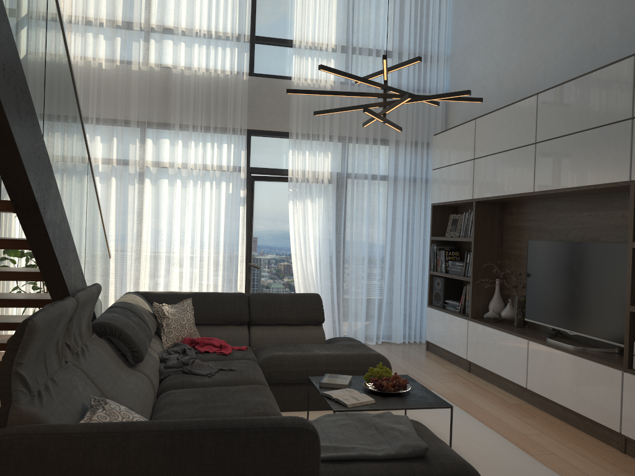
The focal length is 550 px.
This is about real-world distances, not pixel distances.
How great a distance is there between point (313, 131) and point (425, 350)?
9.31 feet

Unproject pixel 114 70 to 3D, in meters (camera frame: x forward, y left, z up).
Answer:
(5.89, 2.18, 1.80)

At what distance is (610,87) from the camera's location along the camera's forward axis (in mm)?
3599

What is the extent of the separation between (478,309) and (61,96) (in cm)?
411

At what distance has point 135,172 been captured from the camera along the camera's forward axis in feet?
19.5

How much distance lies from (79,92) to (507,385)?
5.11 meters

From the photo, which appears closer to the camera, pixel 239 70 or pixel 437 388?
pixel 437 388

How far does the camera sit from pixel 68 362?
2363 mm

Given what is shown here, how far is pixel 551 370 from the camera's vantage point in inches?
161

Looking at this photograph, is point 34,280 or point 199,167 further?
point 199,167

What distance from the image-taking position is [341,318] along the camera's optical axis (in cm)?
643

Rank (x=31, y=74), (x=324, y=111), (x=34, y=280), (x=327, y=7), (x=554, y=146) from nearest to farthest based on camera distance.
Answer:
(x=31, y=74) < (x=34, y=280) < (x=324, y=111) < (x=554, y=146) < (x=327, y=7)

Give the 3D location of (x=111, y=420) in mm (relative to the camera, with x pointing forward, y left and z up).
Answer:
(1946, 729, -646)

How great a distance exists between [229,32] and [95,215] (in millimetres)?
3303

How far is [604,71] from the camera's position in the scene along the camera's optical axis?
3659 millimetres

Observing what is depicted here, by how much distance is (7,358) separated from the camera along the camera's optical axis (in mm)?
1760

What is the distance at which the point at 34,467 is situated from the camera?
1.67 metres

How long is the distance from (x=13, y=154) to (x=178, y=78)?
4.27 m

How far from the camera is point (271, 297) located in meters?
4.75

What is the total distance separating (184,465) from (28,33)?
5.88 feet

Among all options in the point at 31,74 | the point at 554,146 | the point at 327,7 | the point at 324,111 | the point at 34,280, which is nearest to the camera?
the point at 31,74

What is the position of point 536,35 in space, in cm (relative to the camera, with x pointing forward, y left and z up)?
(501, -199, 185)

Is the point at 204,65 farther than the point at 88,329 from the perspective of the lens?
Yes
